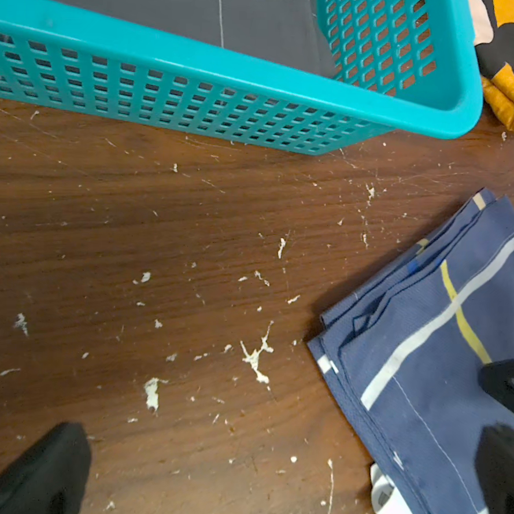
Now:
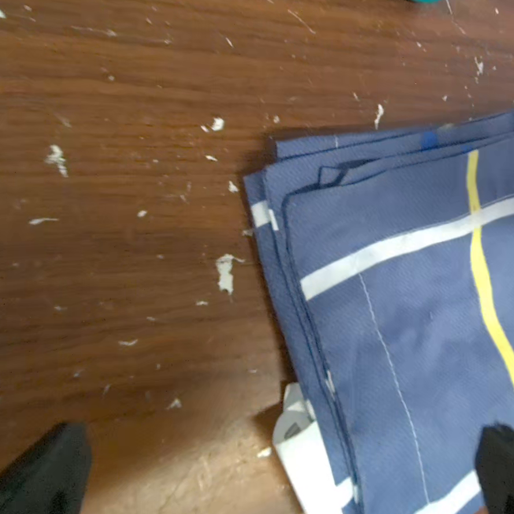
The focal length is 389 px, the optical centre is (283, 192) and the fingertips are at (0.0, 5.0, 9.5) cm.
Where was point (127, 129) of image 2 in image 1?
[74, 292]
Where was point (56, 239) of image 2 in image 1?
[19, 384]
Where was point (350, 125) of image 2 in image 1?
[259, 260]
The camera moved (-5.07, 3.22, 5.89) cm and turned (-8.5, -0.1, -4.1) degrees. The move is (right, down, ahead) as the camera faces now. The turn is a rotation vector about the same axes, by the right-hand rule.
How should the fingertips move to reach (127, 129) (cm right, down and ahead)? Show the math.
Match in image 1: (74, 292)
Lens distortion: small, but non-square pixels can throw off triangulation
Depth by eye ≈ 14.3 cm
Right of the camera = (x − centre x) × depth ÷ focal length = (127 − 283) × 14.3 ÷ 389 = -5.7 cm
Down from the camera = (y − centre y) × depth ÷ focal length = (129 − 192) × 14.3 ÷ 389 = -2.3 cm
From the fingertips = (right, down, depth) − fingertips = (-5.7, -2.3, 14.3) − (0.0, 5.0, 9.5) = (-5.7, -7.3, 4.8) cm
Is that point where the fingertips would close? no
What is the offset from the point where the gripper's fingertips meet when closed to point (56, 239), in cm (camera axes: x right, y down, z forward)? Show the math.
Match in image 1: (19, 384)
Lens distortion: small, but non-square pixels can throw off triangulation
Depth by eye ≈ 12.9 cm
Right of the camera ≈ -7.5 cm
Down from the camera ≈ 1.4 cm
From the fingertips = (right, down, depth) − fingertips = (-7.5, 1.4, 12.9) − (0.0, 5.0, 9.5) = (-7.5, -3.6, 3.4) cm
Is that point where the fingertips would close? no
